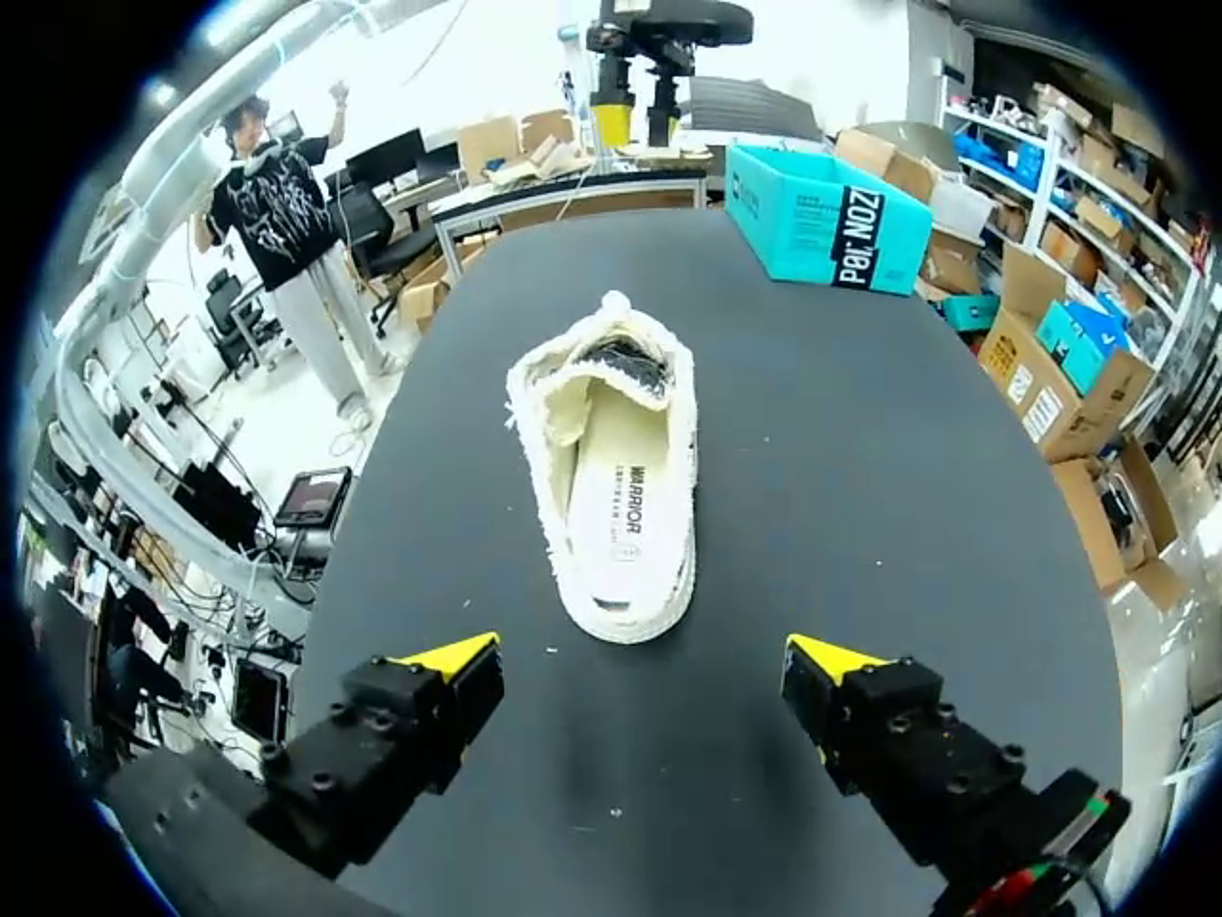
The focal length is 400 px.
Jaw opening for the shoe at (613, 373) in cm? 8.4
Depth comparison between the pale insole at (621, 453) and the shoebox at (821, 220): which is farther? shoebox
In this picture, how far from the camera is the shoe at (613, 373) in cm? 18.5
